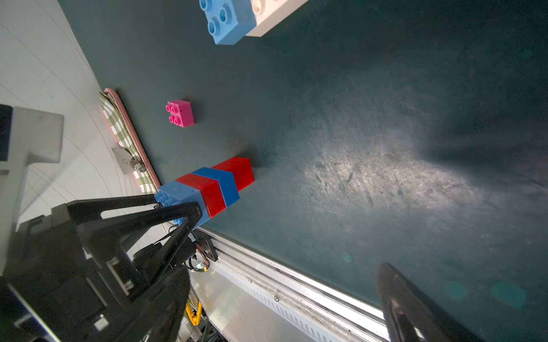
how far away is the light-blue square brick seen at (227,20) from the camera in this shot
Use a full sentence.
Seen from the camera, the light-blue square brick seen at (227,20) lies at a depth of 0.136 meters.
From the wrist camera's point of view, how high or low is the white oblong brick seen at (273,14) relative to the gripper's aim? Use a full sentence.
For the arm to point straight at the white oblong brick seen at (273,14), its up/down shift in the gripper's own frame is 0.119 meters up.
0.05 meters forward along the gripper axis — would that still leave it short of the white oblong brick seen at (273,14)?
yes
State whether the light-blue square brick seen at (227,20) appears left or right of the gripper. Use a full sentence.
With respect to the fingers, the light-blue square brick seen at (227,20) is located on the left.
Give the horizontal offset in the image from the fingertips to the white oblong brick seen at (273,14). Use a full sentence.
The arm's lateral step to align the jaws with the white oblong brick seen at (273,14) is 0.004 meters to the left.
